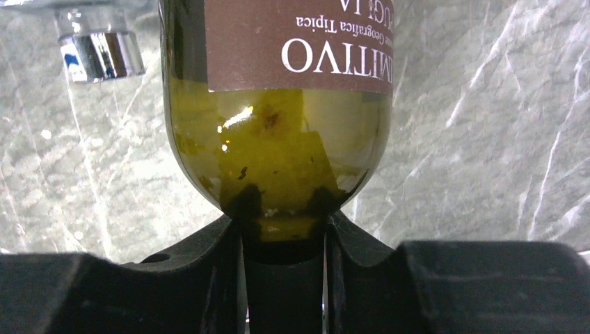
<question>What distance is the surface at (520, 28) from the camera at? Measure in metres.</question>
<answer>0.186 metres</answer>
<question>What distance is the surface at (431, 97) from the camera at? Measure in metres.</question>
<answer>0.205 metres</answer>
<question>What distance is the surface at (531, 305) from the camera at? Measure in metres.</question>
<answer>0.030 metres</answer>
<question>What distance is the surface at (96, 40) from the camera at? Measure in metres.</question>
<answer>0.141 metres</answer>
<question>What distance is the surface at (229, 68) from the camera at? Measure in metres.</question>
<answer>0.081 metres</answer>
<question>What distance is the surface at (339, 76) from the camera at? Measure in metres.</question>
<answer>0.085 metres</answer>
